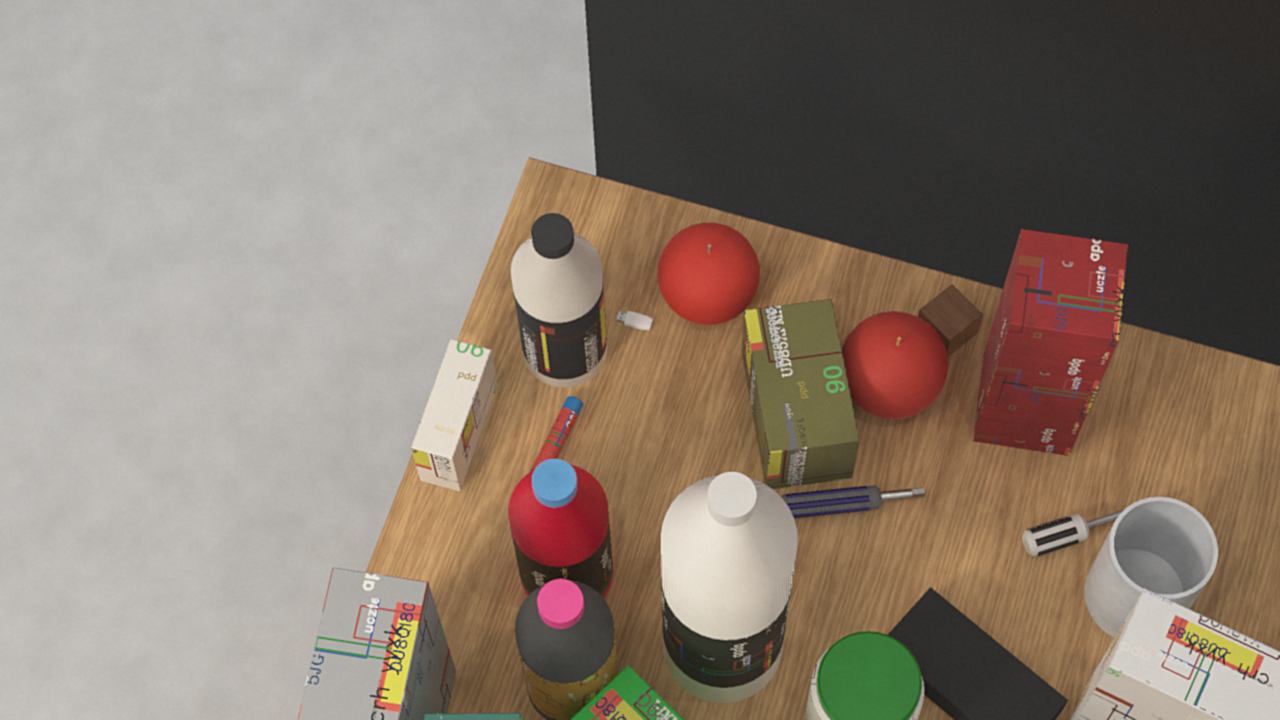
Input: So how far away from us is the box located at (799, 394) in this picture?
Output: The box located at (799, 394) has a depth from the camera of 5.4 feet.
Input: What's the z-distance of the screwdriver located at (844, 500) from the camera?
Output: The depth of the screwdriver located at (844, 500) is 5.5 feet.
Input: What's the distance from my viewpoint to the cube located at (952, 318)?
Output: The camera depth at the cube located at (952, 318) is 5.7 feet.
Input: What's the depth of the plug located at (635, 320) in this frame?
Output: The plug located at (635, 320) is at a depth of 5.8 feet.
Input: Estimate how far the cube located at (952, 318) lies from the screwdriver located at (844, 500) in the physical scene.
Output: The distance separating the screwdriver located at (844, 500) and the cube located at (952, 318) is roughly 0.6 feet.
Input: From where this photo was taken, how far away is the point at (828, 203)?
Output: Along the camera's viewing axis, the point at (828, 203) is 6.9 feet out.
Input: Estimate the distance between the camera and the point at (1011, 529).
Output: The z-distance from the camera to the point at (1011, 529) is 5.5 feet.
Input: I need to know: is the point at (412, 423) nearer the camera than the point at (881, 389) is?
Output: No
